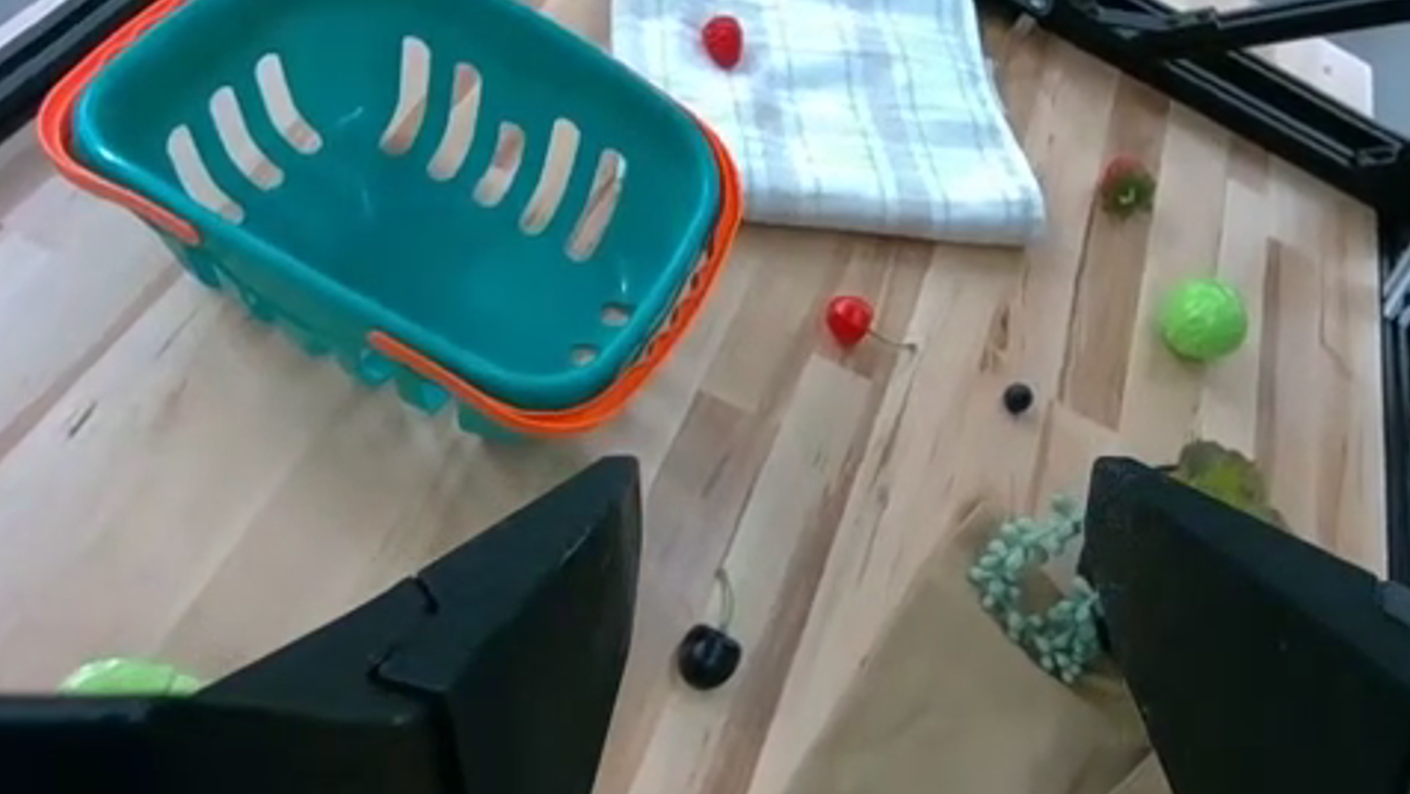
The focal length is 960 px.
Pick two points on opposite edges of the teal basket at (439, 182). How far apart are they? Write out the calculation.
Real span ≈ 22.5 cm
Edge pixels: (172, 12), (653, 332)
Span in pixels = √((653 − 172)² + (332 − 12)²) = 578 px
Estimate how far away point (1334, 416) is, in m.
0.605
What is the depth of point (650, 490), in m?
0.435
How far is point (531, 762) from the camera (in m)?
0.072
